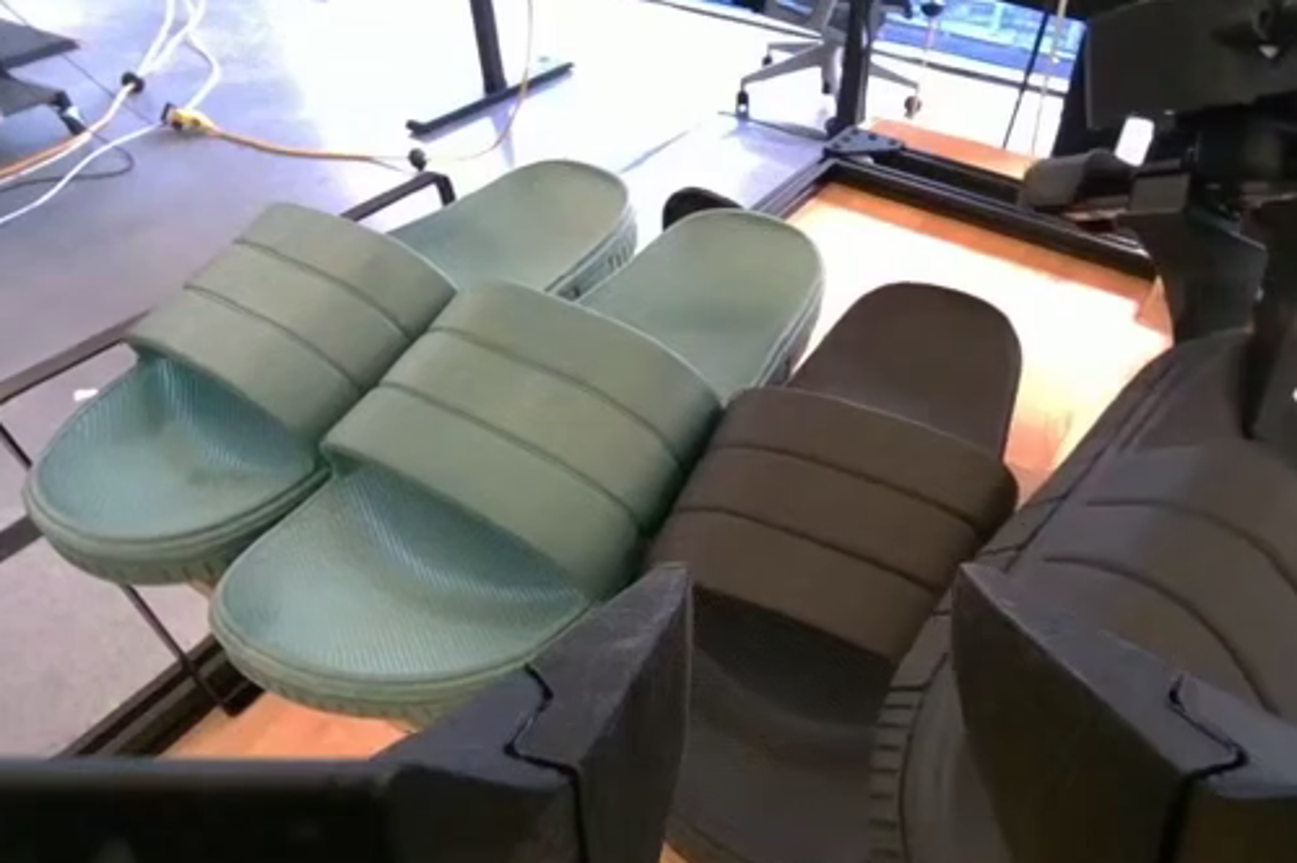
Query: If the black slide seen at <851, 492> were pushed to the left in the image, would it end up nearer the photo's centre?
A) no
B) yes
Result: B)
Query: Is it false that the black slide seen at <851, 492> sits left of the photo's centre?
A) no
B) yes
Result: B)
